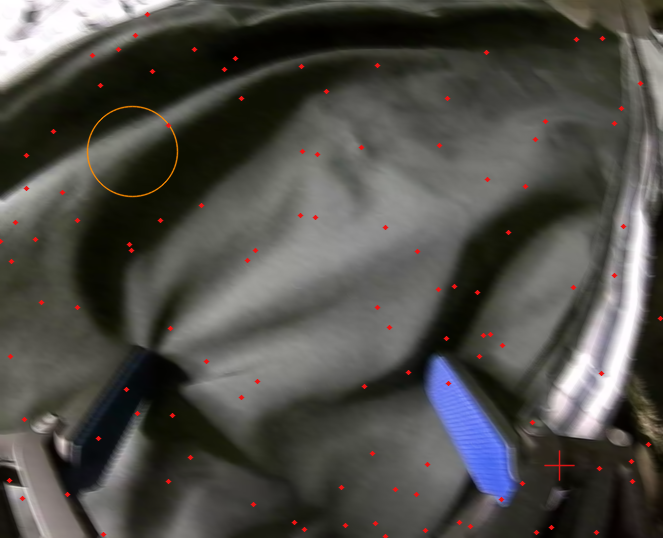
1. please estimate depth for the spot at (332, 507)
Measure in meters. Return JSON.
{"result_m": 0.102}
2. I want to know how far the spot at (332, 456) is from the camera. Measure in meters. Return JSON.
{"result_m": 0.108}
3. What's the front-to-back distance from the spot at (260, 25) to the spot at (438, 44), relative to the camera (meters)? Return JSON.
{"result_m": 0.030}
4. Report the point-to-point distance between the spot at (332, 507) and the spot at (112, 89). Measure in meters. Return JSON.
{"result_m": 0.175}
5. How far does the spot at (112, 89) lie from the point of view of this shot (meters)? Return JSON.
{"result_m": 0.100}
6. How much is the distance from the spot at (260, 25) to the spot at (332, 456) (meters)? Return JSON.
{"result_m": 0.171}
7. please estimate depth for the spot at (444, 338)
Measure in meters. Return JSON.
{"result_m": 0.119}
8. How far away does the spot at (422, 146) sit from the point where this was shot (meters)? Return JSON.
{"result_m": 0.126}
